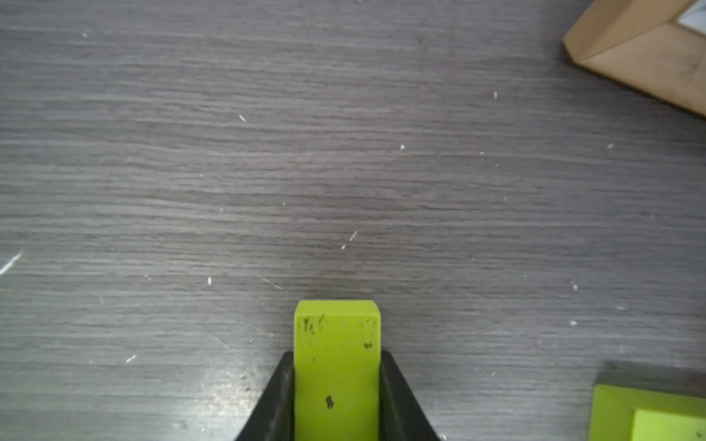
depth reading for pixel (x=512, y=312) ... 100 mm
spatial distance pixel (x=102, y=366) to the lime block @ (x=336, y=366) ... 95 mm
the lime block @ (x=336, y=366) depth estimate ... 82 mm
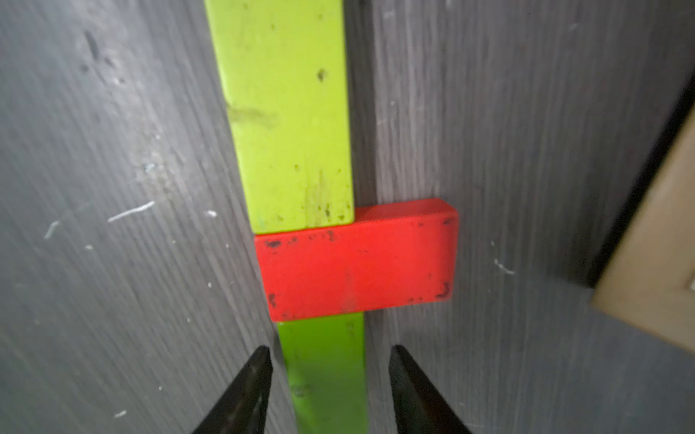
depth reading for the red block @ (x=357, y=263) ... 76 mm
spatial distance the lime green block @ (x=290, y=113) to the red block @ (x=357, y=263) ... 45 mm
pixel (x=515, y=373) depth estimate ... 119 mm
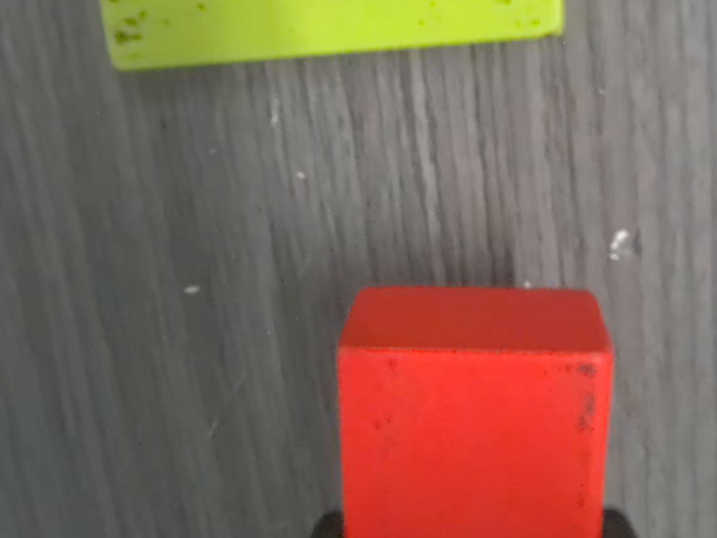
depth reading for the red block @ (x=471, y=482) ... 79 mm
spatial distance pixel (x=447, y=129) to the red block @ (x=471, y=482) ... 44 mm
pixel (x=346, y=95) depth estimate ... 98 mm
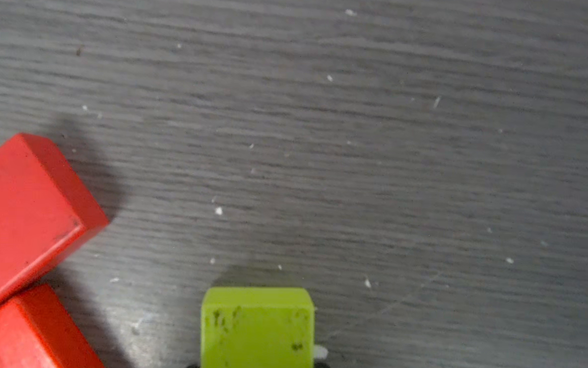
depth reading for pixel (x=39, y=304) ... 82 mm
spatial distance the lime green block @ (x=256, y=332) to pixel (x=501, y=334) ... 74 mm
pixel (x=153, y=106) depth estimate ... 94 mm
